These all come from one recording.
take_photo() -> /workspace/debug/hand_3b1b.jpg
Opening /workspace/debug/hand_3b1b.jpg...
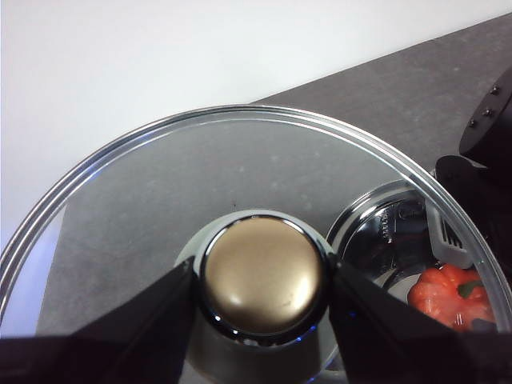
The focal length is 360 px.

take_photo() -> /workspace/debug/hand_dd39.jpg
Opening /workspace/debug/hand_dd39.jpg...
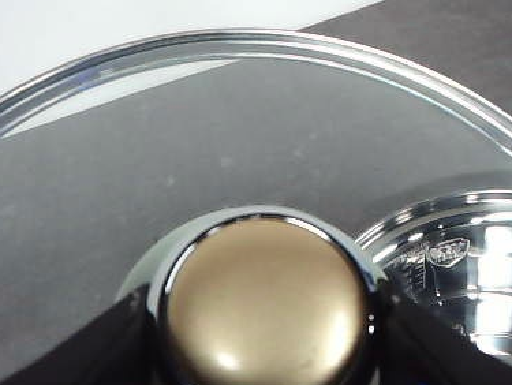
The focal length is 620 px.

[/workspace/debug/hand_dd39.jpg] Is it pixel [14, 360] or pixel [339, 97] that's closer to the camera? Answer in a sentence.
Of pixel [14, 360] and pixel [339, 97], the lower depth value goes to pixel [14, 360].
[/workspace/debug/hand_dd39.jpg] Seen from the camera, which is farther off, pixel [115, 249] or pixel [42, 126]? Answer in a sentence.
Between pixel [42, 126] and pixel [115, 249], the one that lies farther from the camera is pixel [42, 126].
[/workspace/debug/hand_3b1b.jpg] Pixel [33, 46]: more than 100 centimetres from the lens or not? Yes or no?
No
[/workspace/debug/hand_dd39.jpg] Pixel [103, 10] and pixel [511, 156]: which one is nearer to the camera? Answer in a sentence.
Of pixel [511, 156] and pixel [103, 10], the one nearer the lens is pixel [511, 156].
